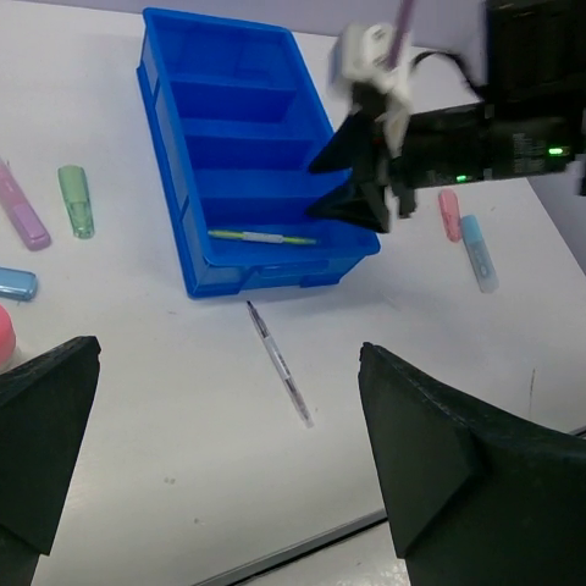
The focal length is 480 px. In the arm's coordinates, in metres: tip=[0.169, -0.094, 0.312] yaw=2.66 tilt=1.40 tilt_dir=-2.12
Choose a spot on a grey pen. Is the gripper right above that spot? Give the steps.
Grey pen: pixel (260, 324)
Going straight down, the gripper lands at: (114, 480)
Offset right in the image ≈ 0.129 m
Offset up in the image ≈ 0.165 m
Image right, in the arm's axes = (cos(yaw), sin(yaw)) = (cos(2.66), sin(2.66)) = (-0.886, 0.463)
Image up, in the arm's axes = (-sin(yaw), cos(yaw)) = (-0.463, -0.886)
Move = offset right × image right + offset up × image up = 0.129 × (-0.886, 0.463) + 0.165 × (-0.463, -0.886) = (-0.191, -0.086) m
Target = tip + move = (0.169, -0.094) + (-0.191, -0.086) = (-0.022, -0.180) m
Length of the move = √((-0.191)² + (-0.086)²) = 0.209 m
Lined up (within 0.02 m)? 0.209 ≥ 0.02, so no
